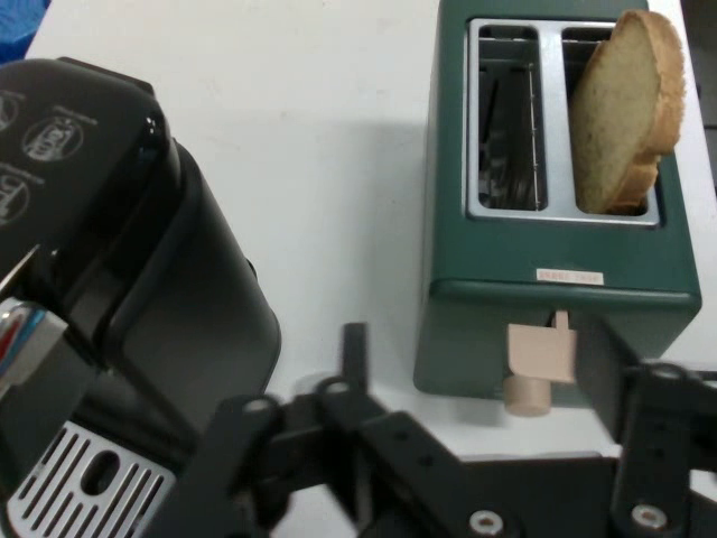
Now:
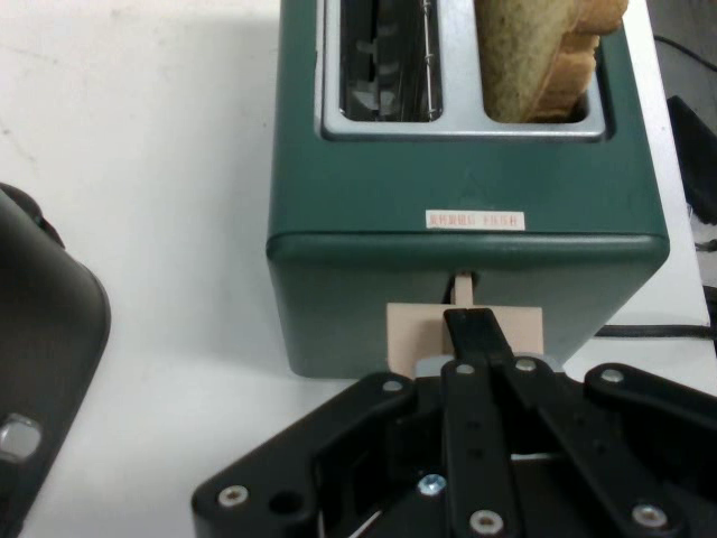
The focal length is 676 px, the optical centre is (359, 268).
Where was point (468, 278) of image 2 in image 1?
[566, 313]
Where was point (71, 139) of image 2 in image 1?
[250, 207]
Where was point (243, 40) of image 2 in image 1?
[379, 137]
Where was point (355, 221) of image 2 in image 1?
[489, 273]
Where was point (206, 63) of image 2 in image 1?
[351, 153]
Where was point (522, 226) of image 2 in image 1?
[601, 282]
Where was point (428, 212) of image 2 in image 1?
[538, 270]
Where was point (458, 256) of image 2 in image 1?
[558, 300]
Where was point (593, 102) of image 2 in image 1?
[651, 202]
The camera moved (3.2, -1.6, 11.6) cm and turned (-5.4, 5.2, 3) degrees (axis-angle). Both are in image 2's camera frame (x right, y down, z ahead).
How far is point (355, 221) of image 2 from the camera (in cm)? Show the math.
Same point in image 1: (489, 273)
Lens distortion: small
With the camera's turn undone = (489, 273) rotated by (5.4, -5.2, -3) degrees = (425, 204)
Disparity in x = 425 − 355 = 70 px
Pixels from centre = 425 − 359 = 66 px
Depth = (focal length × move right − pixels from centre × move ahead) ÷ disparity = (676 × 3.2 − 66 × 11.6) ÷ 70 = (2163.2 − 765.6) ÷ 70 = 1397.6 ÷ 70 = 20.0 cm
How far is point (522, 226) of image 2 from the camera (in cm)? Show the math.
Same point in image 1: (601, 282)
Lens distortion: small
With the camera's turn undone = (601, 282) rotated by (5.4, -5.2, -3) degrees = (533, 208)
Disparity in y = 208 − 226 = -18 px
Pixels from centre = 208 − 268 = -60 px
Depth = (focal length × move down − pixels from centre × move ahead) ÷ disparity = (676 × (-1.6) − (-60) × 11.6) ÷ (-18) = (-1081.6 − (-696)) ÷ (-18) = -385.6 ÷ (-18) = 21.4 cm
